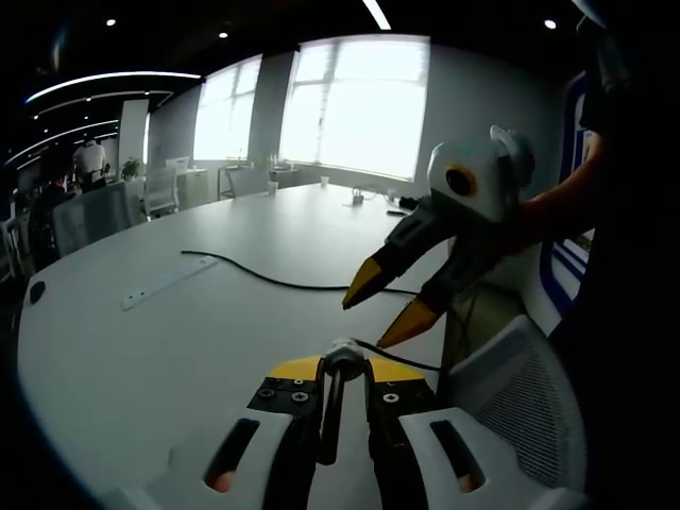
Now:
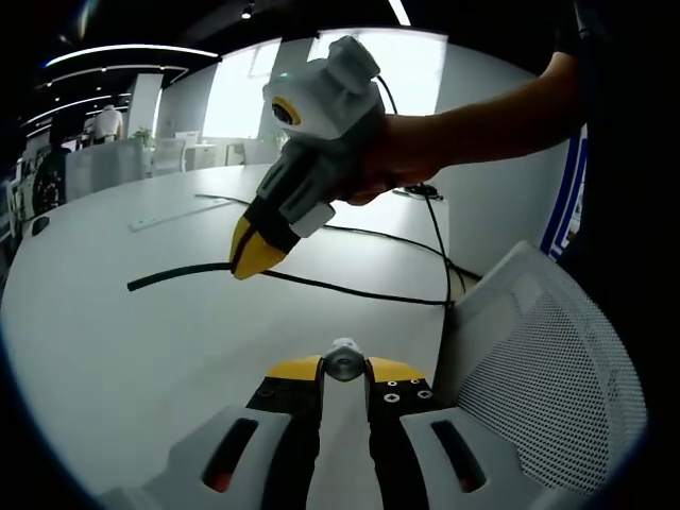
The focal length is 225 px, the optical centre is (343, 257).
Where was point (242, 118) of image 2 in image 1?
[230, 138]
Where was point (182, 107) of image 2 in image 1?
[170, 132]
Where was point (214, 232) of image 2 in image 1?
[203, 308]
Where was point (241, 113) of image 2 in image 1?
[229, 134]
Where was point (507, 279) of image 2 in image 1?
[501, 356]
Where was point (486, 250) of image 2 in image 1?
hidden
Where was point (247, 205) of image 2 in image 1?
[233, 265]
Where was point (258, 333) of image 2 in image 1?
hidden
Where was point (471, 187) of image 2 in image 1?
hidden
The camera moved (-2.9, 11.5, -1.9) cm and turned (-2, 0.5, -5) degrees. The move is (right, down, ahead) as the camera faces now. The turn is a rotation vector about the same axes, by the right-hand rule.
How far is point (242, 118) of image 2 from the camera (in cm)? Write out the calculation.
Match in image 1: (230, 138)
Lens distortion: too large to triangulate
Estimated depth ≈ 310.8 cm
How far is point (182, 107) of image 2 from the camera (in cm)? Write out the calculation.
Match in image 1: (170, 132)
Lens distortion: too large to triangulate
Estimated depth ≈ 361.8 cm
